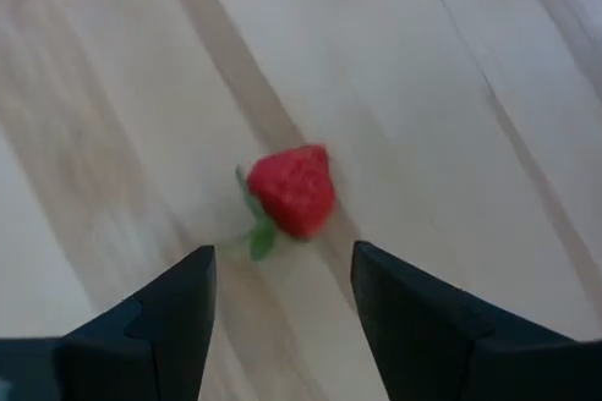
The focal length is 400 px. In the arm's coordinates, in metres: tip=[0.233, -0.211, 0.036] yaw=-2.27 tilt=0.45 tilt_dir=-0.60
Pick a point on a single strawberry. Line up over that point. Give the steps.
Single strawberry: at (293, 191)
Spot straight below the gripper: (277, 251)
Error right in the image: about 0.005 m
Error up in the image: about 0.022 m
Image right, in the arm's axes = (cos(yaw), sin(yaw)) = (cos(-2.27), sin(-2.27)) = (-0.644, -0.765)
Image up, in the arm's axes = (-sin(yaw), cos(yaw)) = (0.765, -0.644)
Move = error right * image right + error up * image up = 0.005 * (-0.644, -0.765) + 0.022 * (0.765, -0.644) = (0.014, -0.018) m
Target = tip + move = (0.233, -0.211) + (0.014, -0.018) = (0.247, -0.229) m
Length of the move = sqrt(0.014^2 + (-0.018)^2) = 0.023 m
Lined up before the move (within 0.02 m)? 0.023 >= 0.02, so no
